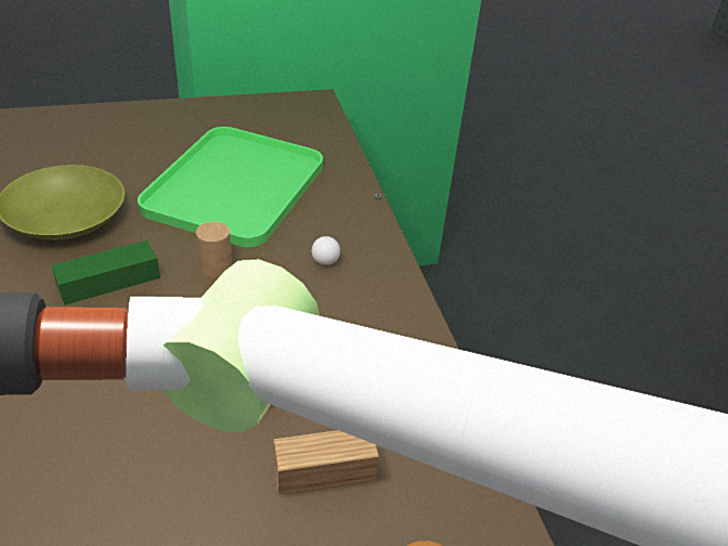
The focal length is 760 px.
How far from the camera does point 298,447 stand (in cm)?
78.4

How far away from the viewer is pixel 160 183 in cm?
117.8

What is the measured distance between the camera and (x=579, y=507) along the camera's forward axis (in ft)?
1.002

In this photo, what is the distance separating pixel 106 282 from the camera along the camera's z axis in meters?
0.990

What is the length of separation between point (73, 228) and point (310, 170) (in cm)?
37.2

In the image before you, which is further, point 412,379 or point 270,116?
point 270,116

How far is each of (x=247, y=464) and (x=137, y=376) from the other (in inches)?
14.64

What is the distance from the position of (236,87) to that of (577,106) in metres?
1.635

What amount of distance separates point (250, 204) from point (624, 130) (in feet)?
6.288

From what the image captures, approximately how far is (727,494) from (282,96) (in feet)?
4.144

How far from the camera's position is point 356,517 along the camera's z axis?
776mm

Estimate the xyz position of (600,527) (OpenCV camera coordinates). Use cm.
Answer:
(9.7, 10.4, 30.6)

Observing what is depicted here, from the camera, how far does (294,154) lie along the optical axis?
1.274m

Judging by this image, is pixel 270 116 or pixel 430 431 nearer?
pixel 430 431

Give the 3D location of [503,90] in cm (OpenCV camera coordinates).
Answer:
(52.5, -68.9, 284.2)

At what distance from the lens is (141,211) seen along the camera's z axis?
112.4 centimetres

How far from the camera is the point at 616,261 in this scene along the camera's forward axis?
2109 millimetres

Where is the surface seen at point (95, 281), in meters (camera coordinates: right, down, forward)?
(-0.341, 0.010, 0.980)

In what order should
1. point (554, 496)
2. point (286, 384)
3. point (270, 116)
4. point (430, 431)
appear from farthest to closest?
point (270, 116)
point (286, 384)
point (430, 431)
point (554, 496)

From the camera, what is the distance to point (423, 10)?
5.094ft

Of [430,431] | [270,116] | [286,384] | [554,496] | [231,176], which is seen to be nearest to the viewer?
[554,496]

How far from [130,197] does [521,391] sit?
94.2 cm

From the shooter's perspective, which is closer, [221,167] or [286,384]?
[286,384]
